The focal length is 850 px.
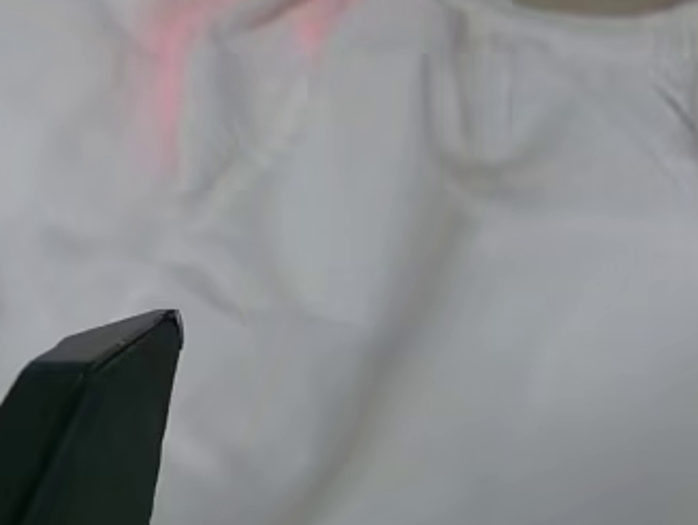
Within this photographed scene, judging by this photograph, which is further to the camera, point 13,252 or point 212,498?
point 13,252

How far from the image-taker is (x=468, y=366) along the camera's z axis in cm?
20.4

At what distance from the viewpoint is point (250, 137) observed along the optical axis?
0.245 m

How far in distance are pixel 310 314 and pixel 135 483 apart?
103 mm

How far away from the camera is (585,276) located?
0.734ft

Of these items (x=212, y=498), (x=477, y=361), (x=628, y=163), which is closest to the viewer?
(x=212, y=498)

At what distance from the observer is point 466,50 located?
0.874ft

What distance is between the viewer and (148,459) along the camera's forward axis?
0.091 m

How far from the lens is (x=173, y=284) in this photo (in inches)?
7.59

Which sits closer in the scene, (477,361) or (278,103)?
(477,361)

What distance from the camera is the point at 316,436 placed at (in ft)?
0.579

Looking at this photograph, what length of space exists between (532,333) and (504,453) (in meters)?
0.035

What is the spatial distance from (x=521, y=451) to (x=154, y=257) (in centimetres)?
10.1

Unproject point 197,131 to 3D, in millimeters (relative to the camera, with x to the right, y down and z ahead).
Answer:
(-45, -39, 254)

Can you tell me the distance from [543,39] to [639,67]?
0.034m

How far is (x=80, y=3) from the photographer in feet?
0.970

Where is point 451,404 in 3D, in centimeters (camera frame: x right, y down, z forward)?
(2.4, 3.4, 19.6)

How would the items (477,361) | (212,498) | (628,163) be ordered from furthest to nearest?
1. (628,163)
2. (477,361)
3. (212,498)

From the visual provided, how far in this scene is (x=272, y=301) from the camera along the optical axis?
0.188 m

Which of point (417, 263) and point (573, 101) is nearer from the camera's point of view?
point (417, 263)

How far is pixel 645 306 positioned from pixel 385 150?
0.263 feet

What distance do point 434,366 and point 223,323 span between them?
53 millimetres

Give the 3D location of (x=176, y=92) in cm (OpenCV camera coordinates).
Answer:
(-5.4, -5.3, 26.6)
